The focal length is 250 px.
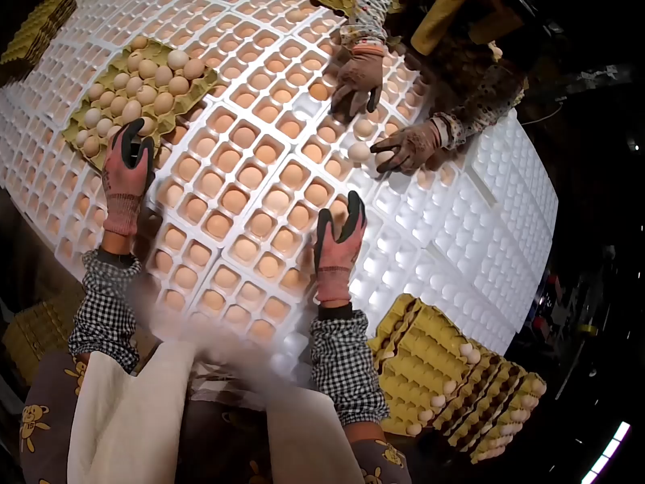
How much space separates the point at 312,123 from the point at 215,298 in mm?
408

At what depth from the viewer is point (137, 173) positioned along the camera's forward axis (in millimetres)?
248

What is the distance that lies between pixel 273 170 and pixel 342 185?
0.460 feet

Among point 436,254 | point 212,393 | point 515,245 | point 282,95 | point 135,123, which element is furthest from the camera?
point 515,245

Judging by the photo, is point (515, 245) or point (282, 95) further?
point (515, 245)

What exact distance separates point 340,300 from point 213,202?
0.280m

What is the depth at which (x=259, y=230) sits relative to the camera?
1.576 ft

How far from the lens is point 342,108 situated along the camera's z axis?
43.4cm

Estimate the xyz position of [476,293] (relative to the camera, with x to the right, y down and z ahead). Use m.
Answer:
(0.467, 0.152, 0.631)

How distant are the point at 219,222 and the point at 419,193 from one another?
444 mm

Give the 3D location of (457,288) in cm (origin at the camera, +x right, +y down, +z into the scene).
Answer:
(37.5, 12.7, 60.2)

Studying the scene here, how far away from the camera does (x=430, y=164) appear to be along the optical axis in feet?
1.886

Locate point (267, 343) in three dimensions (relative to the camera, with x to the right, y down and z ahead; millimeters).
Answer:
(-108, 206, 461)

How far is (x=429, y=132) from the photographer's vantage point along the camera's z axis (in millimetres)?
432

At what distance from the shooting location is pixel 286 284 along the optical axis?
19.38 inches

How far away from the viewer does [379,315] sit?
542mm

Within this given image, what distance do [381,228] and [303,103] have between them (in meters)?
0.322

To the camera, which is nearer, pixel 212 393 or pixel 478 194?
pixel 212 393

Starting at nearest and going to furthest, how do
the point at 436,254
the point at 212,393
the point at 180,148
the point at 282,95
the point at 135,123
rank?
the point at 212,393 < the point at 135,123 < the point at 180,148 < the point at 282,95 < the point at 436,254

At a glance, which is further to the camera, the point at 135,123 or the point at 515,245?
the point at 515,245

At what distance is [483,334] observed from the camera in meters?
0.672

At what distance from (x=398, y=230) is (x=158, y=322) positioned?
549 millimetres

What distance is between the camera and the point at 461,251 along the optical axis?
59.7 centimetres
